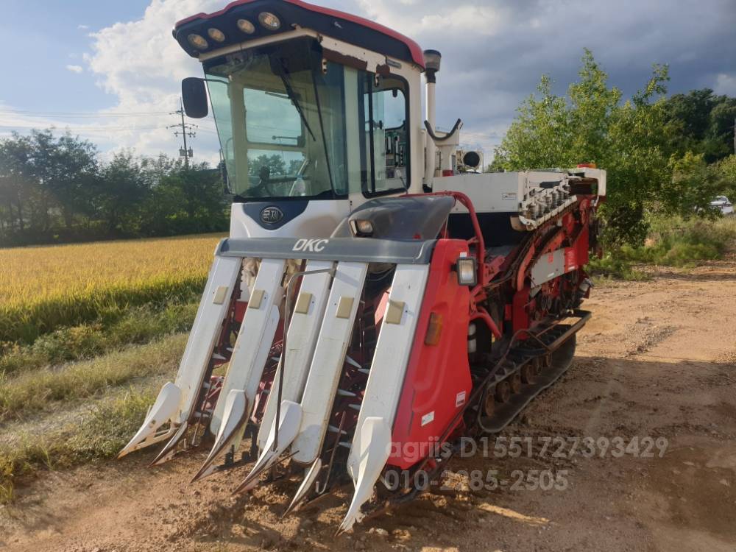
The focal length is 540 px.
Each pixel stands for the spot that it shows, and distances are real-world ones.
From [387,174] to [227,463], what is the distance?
8.35 feet

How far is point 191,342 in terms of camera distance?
3.67 meters

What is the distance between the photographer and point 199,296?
9438 millimetres

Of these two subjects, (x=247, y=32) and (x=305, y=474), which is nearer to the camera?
(x=305, y=474)

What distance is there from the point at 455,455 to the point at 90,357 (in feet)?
16.3

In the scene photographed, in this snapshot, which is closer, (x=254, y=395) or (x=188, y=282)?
(x=254, y=395)

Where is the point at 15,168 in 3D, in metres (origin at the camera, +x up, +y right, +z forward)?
(7.11, -23.42, 35.59)

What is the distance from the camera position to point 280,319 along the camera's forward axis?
11.8ft

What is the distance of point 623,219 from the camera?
13344 mm

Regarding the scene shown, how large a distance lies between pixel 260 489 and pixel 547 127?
10.5 metres

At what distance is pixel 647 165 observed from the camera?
11312 mm

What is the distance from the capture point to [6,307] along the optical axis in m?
7.42

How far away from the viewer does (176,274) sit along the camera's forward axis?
415 inches

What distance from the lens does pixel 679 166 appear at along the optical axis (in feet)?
46.0

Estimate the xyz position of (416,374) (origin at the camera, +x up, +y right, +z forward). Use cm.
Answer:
(-52, 26, 284)

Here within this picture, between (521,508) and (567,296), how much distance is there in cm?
355

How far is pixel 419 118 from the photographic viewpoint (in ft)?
15.4

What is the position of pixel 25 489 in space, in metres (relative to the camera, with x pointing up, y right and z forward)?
(-1.39, -2.23, 3.49)

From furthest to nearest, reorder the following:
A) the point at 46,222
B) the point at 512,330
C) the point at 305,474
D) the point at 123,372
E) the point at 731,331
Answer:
the point at 46,222, the point at 731,331, the point at 123,372, the point at 512,330, the point at 305,474

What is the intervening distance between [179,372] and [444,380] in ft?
5.95

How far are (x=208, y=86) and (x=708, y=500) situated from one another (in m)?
4.54

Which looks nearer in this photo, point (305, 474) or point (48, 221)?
point (305, 474)

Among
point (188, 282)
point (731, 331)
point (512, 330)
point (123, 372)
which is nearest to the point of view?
point (512, 330)
